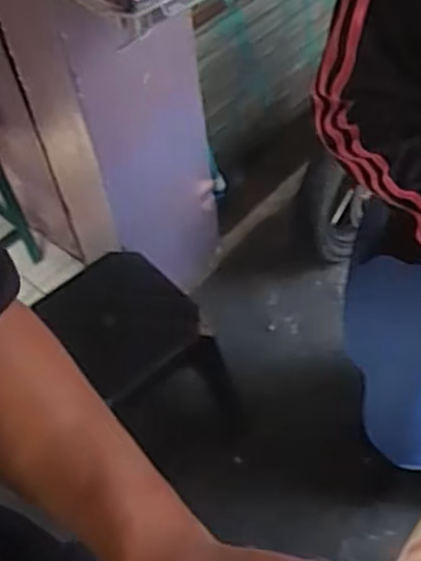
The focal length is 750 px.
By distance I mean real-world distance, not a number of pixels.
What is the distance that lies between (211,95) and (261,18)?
230 millimetres

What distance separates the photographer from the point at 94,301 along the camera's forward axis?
131.7cm

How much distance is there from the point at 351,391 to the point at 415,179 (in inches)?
36.68

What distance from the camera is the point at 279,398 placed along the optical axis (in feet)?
5.379

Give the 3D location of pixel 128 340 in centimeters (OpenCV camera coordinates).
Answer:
(-13.6, 10.0, 130.7)

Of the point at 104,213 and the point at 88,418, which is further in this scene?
the point at 104,213

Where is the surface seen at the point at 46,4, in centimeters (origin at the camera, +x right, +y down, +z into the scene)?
(-23.5, -39.9, 108.9)

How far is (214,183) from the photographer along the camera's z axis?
168.0cm

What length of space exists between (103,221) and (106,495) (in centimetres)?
102.3

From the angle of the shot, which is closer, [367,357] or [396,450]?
[367,357]

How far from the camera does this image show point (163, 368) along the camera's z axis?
133.2 centimetres

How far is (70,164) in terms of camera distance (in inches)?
54.40

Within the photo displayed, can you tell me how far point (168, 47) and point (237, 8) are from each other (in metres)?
0.477

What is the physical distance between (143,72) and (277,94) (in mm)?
728

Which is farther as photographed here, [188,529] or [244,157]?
[244,157]

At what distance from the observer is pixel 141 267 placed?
1333 millimetres

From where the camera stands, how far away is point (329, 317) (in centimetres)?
168.8

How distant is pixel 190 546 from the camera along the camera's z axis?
18.19 inches

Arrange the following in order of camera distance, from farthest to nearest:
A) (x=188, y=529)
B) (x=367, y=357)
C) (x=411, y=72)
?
(x=367, y=357) → (x=411, y=72) → (x=188, y=529)

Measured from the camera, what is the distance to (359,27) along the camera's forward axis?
27.10 inches

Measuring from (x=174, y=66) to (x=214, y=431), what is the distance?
0.721 metres

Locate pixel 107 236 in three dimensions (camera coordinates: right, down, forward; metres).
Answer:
(-0.199, -0.089, 1.497)

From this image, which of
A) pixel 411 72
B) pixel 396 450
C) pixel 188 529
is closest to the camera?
pixel 188 529
